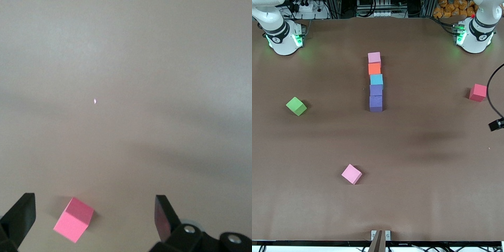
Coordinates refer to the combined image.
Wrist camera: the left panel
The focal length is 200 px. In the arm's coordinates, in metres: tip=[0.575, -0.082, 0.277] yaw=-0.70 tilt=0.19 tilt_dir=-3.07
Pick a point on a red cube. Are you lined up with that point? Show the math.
Red cube: at (74, 219)
Spot straight below the gripper: (120, 128)
Offset right in the image ≈ -0.099 m
Offset up in the image ≈ -0.193 m
Image right, in the arm's axes = (cos(yaw), sin(yaw)) = (cos(-0.70), sin(-0.70)) = (0.765, -0.644)
Image up, in the arm's axes = (-sin(yaw), cos(yaw)) = (0.644, 0.765)
Move = offset right × image right + offset up × image up = -0.099 × (0.765, -0.644) + (-0.193) × (0.644, 0.765) = (-0.200, -0.084) m
New position = tip + move = (0.575, -0.082) + (-0.200, -0.084) = (0.375, -0.166) m
Length of the move = √((-0.200)² + (-0.084)²) = 0.217 m
Lined up (within 0.02 m)? 0.217 ≥ 0.02, so no
